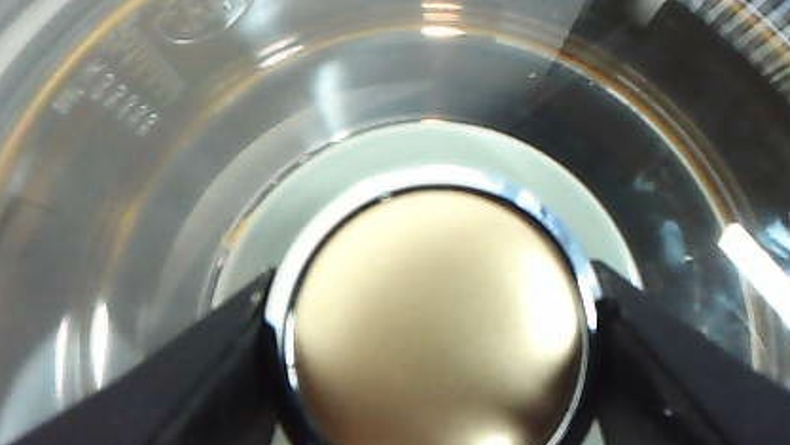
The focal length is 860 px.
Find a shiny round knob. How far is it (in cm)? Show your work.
Location: (440, 315)
Edge pixels: (294, 340), (584, 340)
Size in the image = 584 - 294 = 290 px
Actual size ≈ 3.4 cm
Depth = focal length × actual size / size in the image = 860 × 3.4 / 290 = 10.1 cm
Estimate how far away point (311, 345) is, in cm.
10.0
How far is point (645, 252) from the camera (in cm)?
18.3
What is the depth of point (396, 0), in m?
0.179
